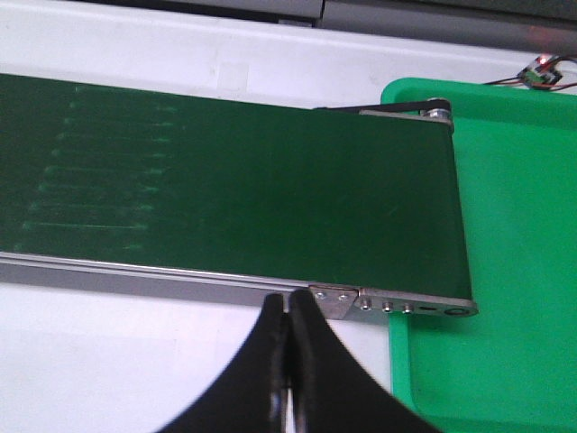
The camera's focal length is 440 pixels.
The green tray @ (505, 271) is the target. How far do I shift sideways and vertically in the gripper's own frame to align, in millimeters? Go 183 millimeters right and 116 millimeters down.
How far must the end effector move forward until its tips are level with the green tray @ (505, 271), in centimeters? About 24.3 centimeters along the axis.
